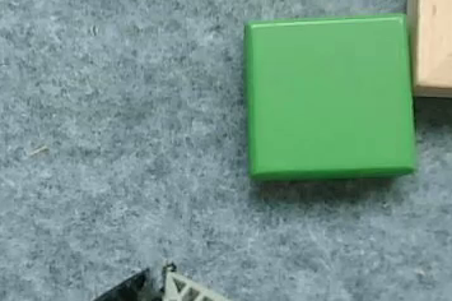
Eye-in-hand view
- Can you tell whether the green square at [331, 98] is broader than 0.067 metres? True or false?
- False.
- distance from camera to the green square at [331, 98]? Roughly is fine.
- 5 inches.
